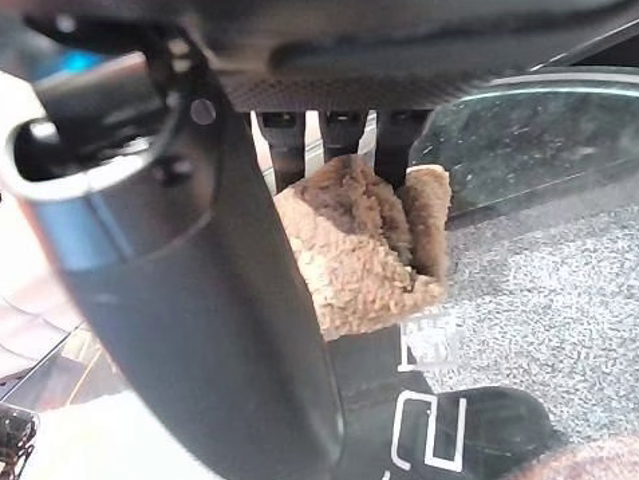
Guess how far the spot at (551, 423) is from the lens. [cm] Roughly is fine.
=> 11 centimeters
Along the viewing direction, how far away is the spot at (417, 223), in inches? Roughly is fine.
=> 5 inches
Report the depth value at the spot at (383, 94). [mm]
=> 68 millimeters
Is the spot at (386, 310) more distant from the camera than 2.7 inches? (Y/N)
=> Y
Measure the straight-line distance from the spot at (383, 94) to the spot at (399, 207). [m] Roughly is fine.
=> 0.06 meters
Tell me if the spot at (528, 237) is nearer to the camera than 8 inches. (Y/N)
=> Y
